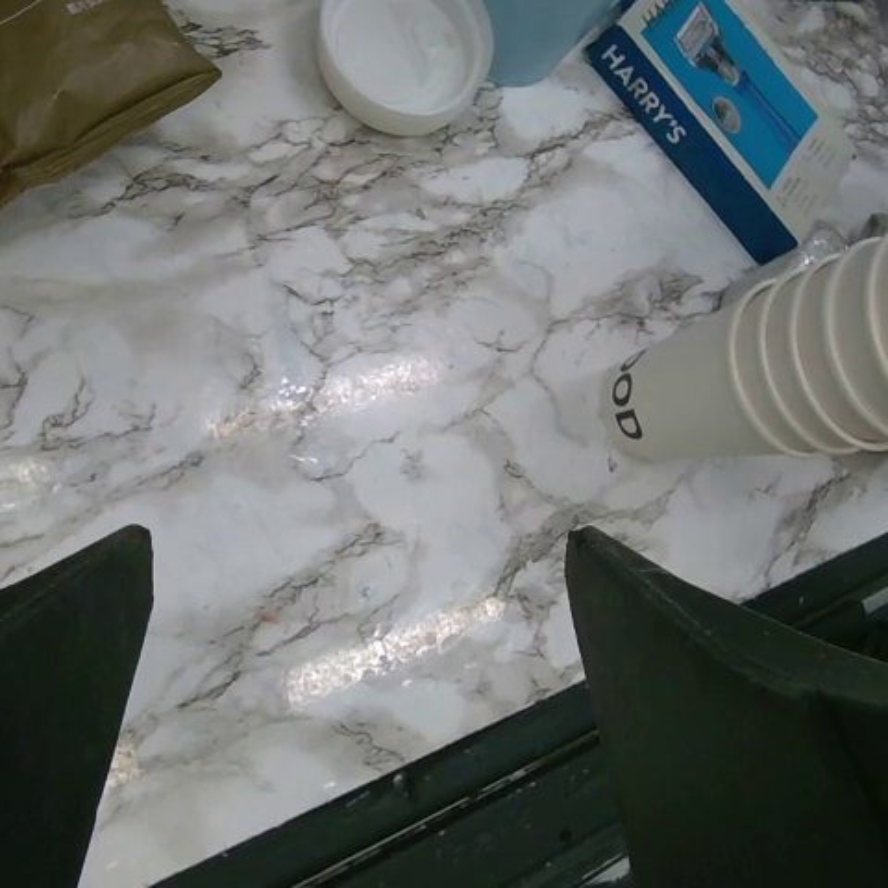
Q: Would a move to the left bring the gripper in line with the white lid?
A: no
Q: Would a move to the left bring the gripper in line with the light blue cup?
A: no
Q: Estimate how much forward motion is left before the fingertips come level with the light blue cup.
A: 0.370 meters
Q: How far forward along the approach axis does the white lid sit relative to the gripper's fingertips?
A: 0.325 meters
